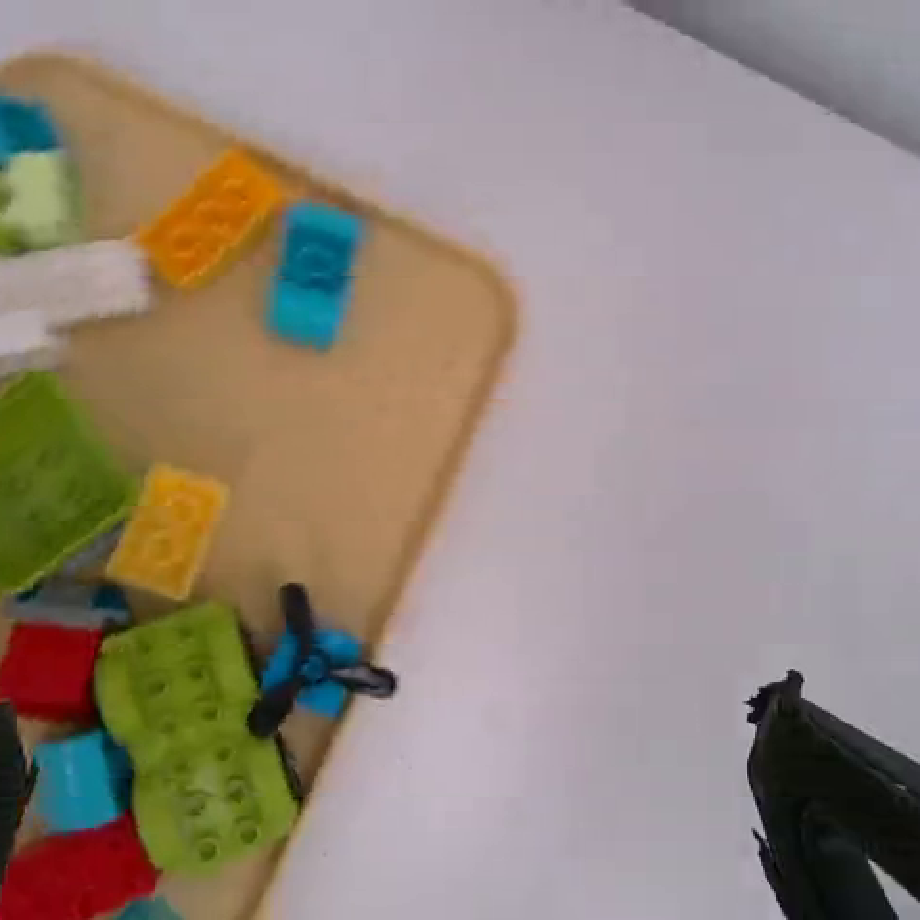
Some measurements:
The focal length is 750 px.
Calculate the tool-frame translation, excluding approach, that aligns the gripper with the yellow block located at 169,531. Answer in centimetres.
Left 8.7 cm, down 8.2 cm
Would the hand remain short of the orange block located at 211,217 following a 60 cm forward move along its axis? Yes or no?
No
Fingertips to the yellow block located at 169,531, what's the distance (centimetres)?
22.3 cm
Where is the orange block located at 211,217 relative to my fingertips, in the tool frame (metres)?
Left 0.076 m, up 0.027 m, forward 0.269 m
